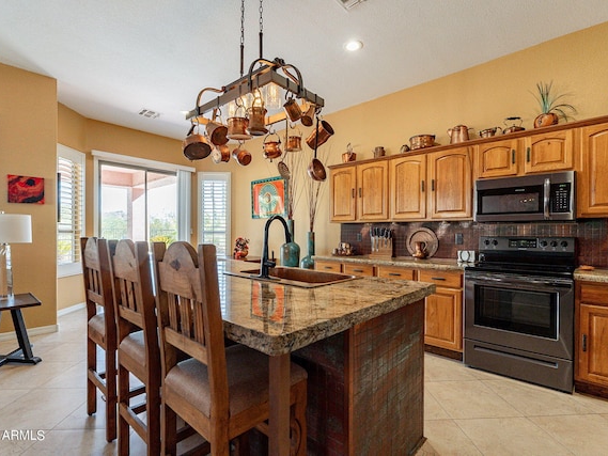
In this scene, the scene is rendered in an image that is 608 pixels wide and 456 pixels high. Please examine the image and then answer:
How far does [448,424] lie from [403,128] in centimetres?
309

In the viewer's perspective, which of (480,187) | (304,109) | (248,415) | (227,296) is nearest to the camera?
(248,415)

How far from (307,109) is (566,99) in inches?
97.8

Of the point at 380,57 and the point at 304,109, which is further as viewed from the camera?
the point at 380,57

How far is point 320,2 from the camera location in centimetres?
238

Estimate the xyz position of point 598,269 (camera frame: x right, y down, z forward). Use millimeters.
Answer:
(2371, 335, 2494)

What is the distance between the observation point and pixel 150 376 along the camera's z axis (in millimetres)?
1385

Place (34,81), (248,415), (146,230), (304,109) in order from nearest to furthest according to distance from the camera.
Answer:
(248,415) → (304,109) → (34,81) → (146,230)

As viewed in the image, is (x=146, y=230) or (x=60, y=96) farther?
(x=146, y=230)

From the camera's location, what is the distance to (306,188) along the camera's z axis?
495 cm

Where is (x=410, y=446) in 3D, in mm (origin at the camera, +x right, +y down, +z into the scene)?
(576, 1179, 1690)

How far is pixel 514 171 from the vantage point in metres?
2.78

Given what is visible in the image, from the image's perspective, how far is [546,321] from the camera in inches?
94.7

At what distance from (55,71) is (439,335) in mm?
4854

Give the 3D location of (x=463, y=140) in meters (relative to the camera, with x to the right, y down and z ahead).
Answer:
(1.58, -0.87, 3.11)

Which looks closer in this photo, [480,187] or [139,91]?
[480,187]

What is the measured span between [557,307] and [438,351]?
113cm

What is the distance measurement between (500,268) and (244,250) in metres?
3.27

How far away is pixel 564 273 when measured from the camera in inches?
92.5

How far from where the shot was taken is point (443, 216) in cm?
320

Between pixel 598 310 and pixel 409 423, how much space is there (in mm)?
1674

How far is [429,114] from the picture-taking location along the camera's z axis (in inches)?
142

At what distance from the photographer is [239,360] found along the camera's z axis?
130 centimetres
